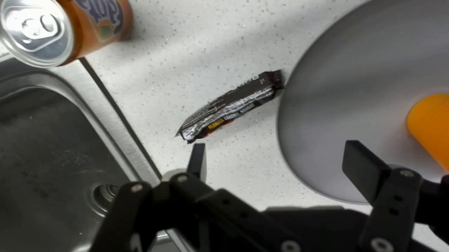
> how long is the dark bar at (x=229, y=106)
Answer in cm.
13.4 centimeters
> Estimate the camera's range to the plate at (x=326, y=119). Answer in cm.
30.1 centimeters
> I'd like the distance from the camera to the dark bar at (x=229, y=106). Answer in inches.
10.7 inches
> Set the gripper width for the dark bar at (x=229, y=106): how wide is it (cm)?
3.0 centimeters
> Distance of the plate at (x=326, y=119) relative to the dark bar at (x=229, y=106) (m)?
0.118 meters
